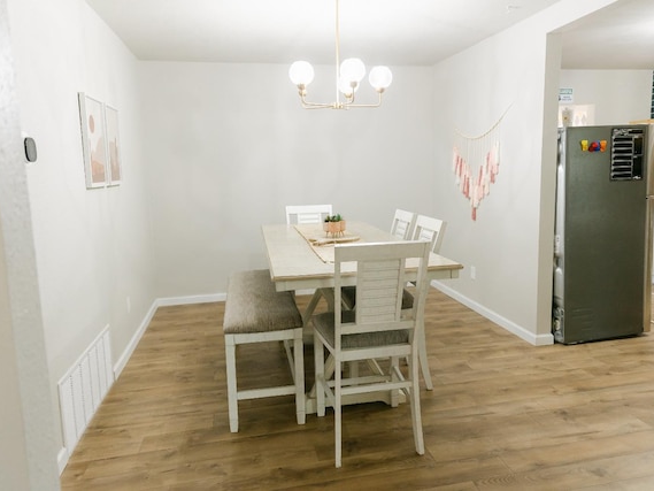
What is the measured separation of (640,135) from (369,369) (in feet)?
8.32

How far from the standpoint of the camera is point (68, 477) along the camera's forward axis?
7.18ft

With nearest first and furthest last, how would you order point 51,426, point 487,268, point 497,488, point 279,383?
point 51,426 < point 497,488 < point 279,383 < point 487,268

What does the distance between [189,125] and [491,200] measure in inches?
113

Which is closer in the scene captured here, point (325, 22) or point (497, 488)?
point (497, 488)

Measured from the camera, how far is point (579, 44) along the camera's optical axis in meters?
4.20

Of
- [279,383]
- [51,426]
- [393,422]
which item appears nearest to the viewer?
[51,426]

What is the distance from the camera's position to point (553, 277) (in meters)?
3.61

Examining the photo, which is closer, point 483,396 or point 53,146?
point 53,146

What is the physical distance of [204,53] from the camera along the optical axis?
171 inches

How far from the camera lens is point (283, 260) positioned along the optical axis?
8.63 ft

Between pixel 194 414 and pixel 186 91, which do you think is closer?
pixel 194 414

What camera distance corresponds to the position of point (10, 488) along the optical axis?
779 mm

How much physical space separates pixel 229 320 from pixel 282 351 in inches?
45.3

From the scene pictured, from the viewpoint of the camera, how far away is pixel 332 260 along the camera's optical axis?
2559mm

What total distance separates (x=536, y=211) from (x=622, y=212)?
0.63 metres

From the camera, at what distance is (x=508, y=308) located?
397cm

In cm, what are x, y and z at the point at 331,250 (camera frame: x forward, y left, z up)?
(287, -3, -3)

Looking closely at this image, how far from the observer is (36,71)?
217cm

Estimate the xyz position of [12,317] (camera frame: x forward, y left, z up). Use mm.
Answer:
(751, 467, -108)

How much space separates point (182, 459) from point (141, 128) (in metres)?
3.23

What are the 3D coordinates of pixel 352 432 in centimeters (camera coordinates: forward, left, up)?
(248, -13, -94)

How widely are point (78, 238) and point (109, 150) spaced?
0.91 metres
